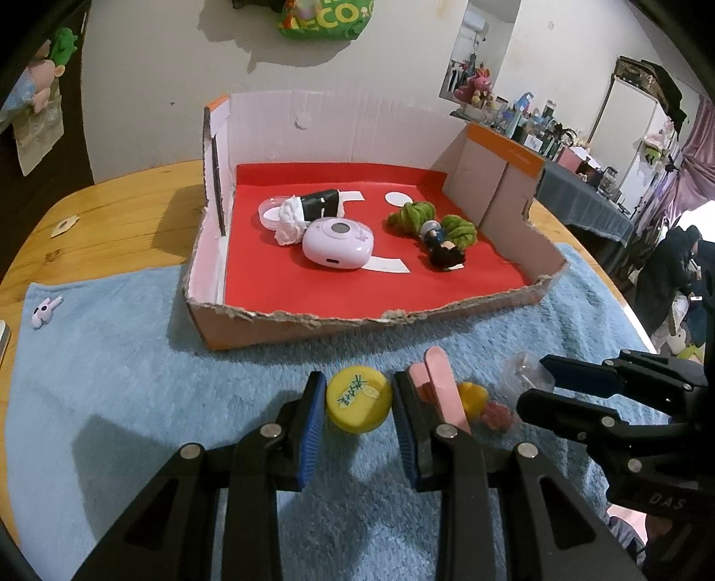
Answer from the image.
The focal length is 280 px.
Judging by eye, the round yellow plastic cap located at <359, 398> is 11.3 centimetres from the camera.
Pixel <343, 185> and pixel <446, 226> differ in depth, and the closer of them is pixel <446, 226>.
From the lens, pixel <164, 138> is about 82.8 centimetres away.
Pixel <225, 113> appears at a camera distance of 17.0 centimetres.
As for pixel <222, 443> and pixel <436, 470>, the farther away is pixel <222, 443>.
Looking through the camera, pixel <445, 393> is about 12.9 centimetres away.
The distance separating pixel <222, 443> and the round yellow plastic cap located at <359, 398> is roughly 7.4 centimetres.
